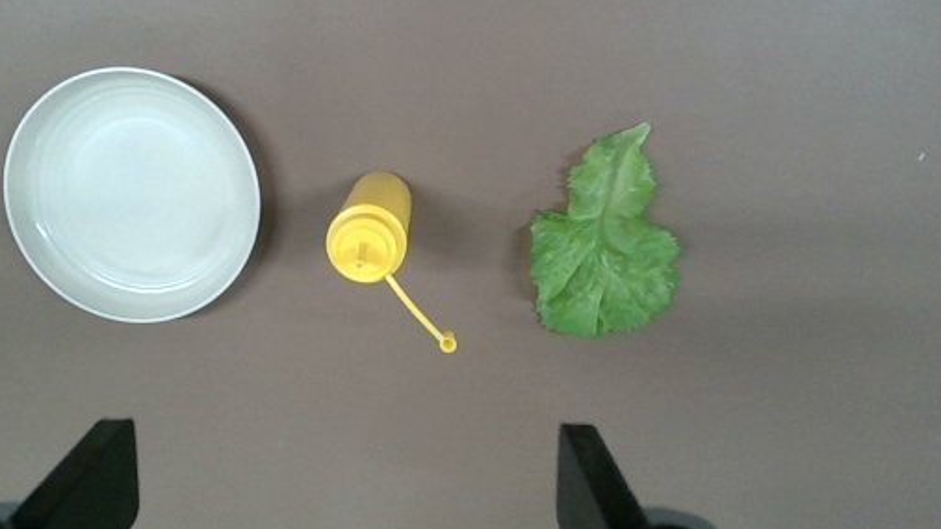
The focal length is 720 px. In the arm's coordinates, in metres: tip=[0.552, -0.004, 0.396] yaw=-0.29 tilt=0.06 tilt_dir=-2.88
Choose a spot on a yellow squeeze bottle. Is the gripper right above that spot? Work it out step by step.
Yellow squeeze bottle: at (370, 227)
Where the gripper would land: (408, 183)
Gap right in the image ≈ -0.018 m
Gap up in the image ≈ -0.005 m
Image right, in the arm's axes = (cos(yaw), sin(yaw)) = (cos(-0.29), sin(-0.29)) = (0.958, -0.286)
Image up, in the arm's axes = (-sin(yaw), cos(yaw)) = (0.286, 0.958)
Move = gap right × image right + gap up × image up = -0.018 × (0.958, -0.286) + (-0.005) × (0.286, 0.958) = (-0.019, 0.000) m
Goal = tip + move = (0.552, -0.004) + (-0.019, 0.000) = (0.533, -0.004) m
Length of the move = √((-0.019)² + 0.000²) = 0.019 m
Lined up (within 0.02 m)? 0.019 < 0.02, so yes
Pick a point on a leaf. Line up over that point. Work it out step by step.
Leaf: at (602, 268)
Where the gripper would land: (408, 183)
Gap right in the image ≈ 0.146 m
Gap up in the image ≈ -0.066 m
Image right, in the arm's axes = (cos(yaw), sin(yaw)) = (cos(-0.29), sin(-0.29)) = (0.958, -0.286)
Image up, in the arm's axes = (-sin(yaw), cos(yaw)) = (0.286, 0.958)
Move = gap right × image right + gap up × image up = 0.146 × (0.958, -0.286) + (-0.066) × (0.286, 0.958) = (0.121, -0.105) m
Goal = tip + move = (0.552, -0.004) + (0.121, -0.105) = (0.673, -0.109) m
Length of the move = √(0.121² + (-0.105)²) = 0.160 m
Lined up to begin with (within 0.02 m)? 0.160 ≥ 0.02, so no
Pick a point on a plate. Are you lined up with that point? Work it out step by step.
Plate: at (130, 175)
Where the gripper would land: (408, 183)
Gap right in the image ≈ -0.218 m
Gap up in the image ≈ 0.006 m
Image right, in the arm's axes = (cos(yaw), sin(yaw)) = (cos(-0.29), sin(-0.29)) = (0.958, -0.286)
Image up, in the arm's axes = (-sin(yaw), cos(yaw)) = (0.286, 0.958)
Move = gap right × image right + gap up × image up = -0.218 × (0.958, -0.286) + 0.006 × (0.286, 0.958) = (-0.207, 0.068) m
Goal = tip + move = (0.552, -0.004) + (-0.207, 0.068) = (0.345, 0.064) m
Length of the move = √((-0.207)² + 0.068²) = 0.218 m
Lined up (within 0.02 m)? 0.218 ≥ 0.02, so no
